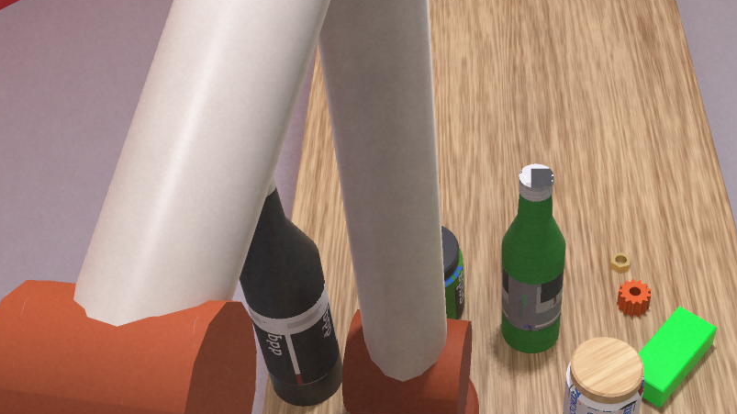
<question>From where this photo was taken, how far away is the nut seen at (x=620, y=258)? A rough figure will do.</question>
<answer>About 42 in.</answer>
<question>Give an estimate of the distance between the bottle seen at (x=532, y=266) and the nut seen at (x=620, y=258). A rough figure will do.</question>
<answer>About 8 in.</answer>
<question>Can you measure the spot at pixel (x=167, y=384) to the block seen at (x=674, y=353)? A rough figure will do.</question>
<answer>About 26 in.</answer>
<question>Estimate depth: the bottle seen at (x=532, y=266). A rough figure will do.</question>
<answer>About 36 in.</answer>
